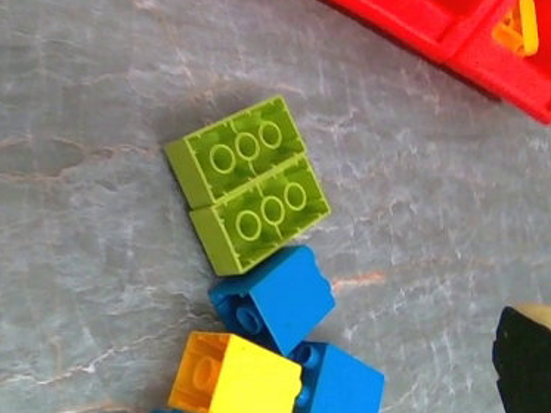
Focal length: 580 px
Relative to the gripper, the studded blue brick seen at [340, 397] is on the right.
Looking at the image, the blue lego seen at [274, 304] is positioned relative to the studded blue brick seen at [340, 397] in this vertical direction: up.
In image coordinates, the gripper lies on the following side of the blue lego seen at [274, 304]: left.
